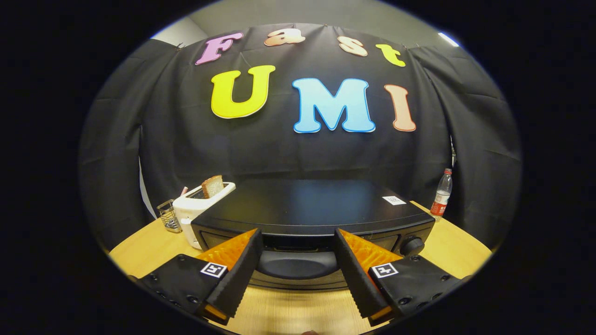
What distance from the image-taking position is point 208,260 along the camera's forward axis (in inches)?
2.86

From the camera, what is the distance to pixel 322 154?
1.989ft

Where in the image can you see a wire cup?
[168,216]

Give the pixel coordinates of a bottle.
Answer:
(441, 195)

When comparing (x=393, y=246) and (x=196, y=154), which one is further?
(x=196, y=154)

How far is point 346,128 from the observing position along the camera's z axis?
59.3cm

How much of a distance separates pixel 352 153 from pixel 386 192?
38.7cm

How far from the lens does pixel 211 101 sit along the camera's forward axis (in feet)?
1.77

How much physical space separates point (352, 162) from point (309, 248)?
53.3 cm

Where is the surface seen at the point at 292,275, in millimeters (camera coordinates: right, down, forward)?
(-8, 105, 108)

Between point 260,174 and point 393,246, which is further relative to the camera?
point 260,174

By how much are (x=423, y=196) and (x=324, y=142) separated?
2.232 ft

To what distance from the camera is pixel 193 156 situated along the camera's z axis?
22.37 inches

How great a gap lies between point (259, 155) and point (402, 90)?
0.85 meters

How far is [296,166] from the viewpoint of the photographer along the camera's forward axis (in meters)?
0.61

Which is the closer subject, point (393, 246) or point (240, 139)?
point (393, 246)

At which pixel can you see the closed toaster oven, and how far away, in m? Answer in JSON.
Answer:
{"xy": [312, 209], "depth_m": 0.200}

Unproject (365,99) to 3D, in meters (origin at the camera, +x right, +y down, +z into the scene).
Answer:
(0.291, -0.386, 0.575)

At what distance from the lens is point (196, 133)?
0.55 m

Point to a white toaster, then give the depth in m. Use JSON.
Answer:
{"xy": [193, 211], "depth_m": 0.255}

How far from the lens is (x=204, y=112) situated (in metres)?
0.54

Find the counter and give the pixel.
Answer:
[139, 251]
